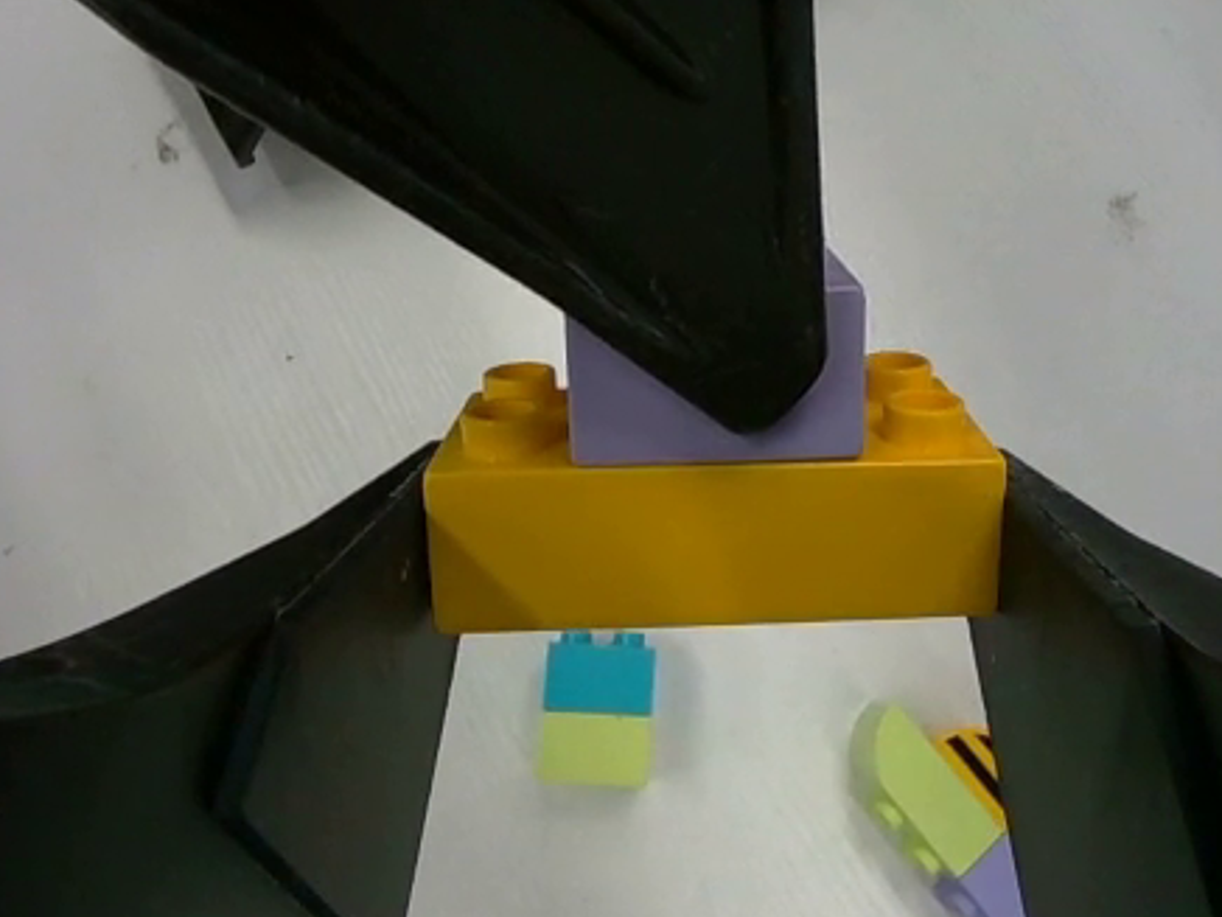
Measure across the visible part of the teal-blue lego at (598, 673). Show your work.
Actual size: about 3.1 cm
Edge pixels: (548, 671), (654, 676)
Apparent size = sqrt((654 - 548)^2 + (676 - 671)^2) = 106 px
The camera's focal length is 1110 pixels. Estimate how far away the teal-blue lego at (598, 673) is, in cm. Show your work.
Depth = focal length * actual size / apparent size = 1110 * 3.1 / 106 = 32.5 cm
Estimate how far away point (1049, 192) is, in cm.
42.3
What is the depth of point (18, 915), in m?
0.06
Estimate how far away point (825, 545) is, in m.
0.12
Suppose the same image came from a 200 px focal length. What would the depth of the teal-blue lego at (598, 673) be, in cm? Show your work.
Depth = focal length * actual size / apparent size = 200 * 3.1 / 106 = 5.8 cm
